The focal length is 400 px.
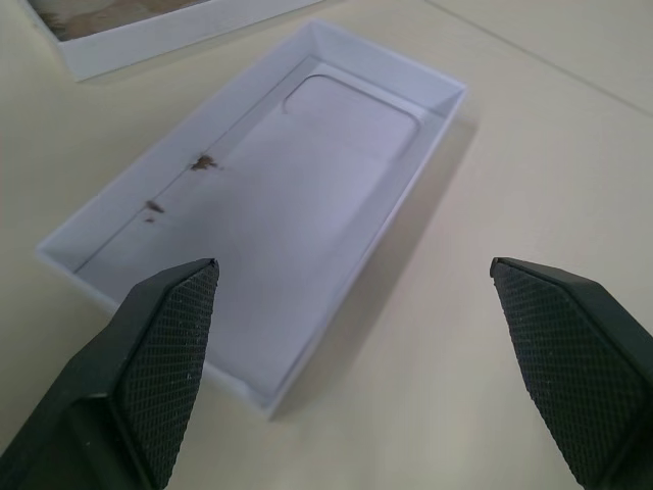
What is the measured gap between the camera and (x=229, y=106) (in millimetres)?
221

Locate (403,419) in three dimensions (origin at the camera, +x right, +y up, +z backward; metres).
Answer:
(0.031, -0.065, -0.150)

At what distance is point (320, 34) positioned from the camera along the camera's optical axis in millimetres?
251

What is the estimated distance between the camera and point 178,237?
183mm

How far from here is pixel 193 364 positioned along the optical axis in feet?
0.271

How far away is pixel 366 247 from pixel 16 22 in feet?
0.843

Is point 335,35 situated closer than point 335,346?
No

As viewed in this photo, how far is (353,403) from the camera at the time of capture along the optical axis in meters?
0.151

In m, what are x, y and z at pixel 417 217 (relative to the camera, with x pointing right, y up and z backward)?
(0.048, 0.013, -0.201)

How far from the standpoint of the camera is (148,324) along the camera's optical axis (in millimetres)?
66

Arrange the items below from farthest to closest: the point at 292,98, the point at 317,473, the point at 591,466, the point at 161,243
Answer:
the point at 292,98, the point at 161,243, the point at 317,473, the point at 591,466

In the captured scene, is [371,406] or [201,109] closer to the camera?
[371,406]

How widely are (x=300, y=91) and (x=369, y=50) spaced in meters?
0.048

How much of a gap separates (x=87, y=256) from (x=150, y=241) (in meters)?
0.026

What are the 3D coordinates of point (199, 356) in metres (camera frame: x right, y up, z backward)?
(-0.026, -0.024, -0.086)

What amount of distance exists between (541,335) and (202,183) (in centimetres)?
16.6

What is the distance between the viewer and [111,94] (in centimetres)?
22.3

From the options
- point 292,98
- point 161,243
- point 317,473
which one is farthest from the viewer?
point 292,98

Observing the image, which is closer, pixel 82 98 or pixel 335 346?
pixel 335 346

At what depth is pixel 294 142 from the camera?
0.722 ft

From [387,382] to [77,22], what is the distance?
0.277 metres

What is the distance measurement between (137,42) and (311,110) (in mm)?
106

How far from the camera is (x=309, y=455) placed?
139mm
